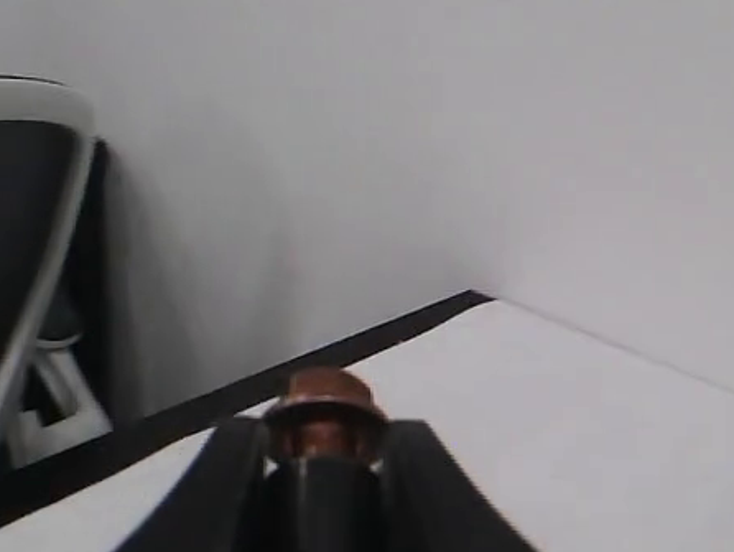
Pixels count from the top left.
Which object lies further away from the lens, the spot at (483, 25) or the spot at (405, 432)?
spot at (483, 25)
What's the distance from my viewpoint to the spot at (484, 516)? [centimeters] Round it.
9
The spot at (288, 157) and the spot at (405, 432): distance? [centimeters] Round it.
86
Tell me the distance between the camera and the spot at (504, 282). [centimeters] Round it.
82
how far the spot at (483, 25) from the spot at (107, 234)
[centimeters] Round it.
76
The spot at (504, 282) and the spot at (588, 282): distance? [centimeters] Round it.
9
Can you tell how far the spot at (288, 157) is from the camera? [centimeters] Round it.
95
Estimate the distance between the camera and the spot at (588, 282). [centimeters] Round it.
76
